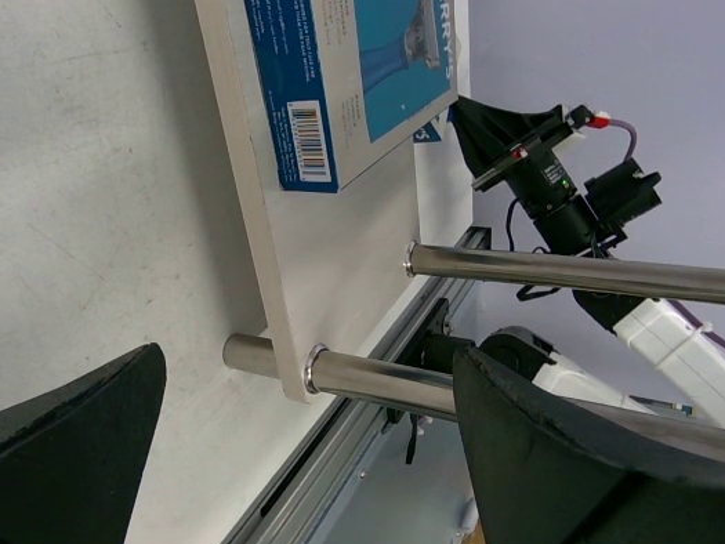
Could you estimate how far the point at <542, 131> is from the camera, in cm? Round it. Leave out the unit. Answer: 59
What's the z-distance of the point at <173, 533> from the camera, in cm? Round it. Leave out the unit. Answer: 32
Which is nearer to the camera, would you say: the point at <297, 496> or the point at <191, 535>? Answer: point at <191, 535>
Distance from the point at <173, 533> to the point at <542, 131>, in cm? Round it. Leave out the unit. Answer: 51
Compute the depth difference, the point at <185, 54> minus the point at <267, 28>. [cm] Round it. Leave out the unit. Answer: 5
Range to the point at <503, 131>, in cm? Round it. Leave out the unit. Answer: 58
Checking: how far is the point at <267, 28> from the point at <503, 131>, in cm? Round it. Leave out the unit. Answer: 39
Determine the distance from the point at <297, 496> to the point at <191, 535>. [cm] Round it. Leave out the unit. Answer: 14
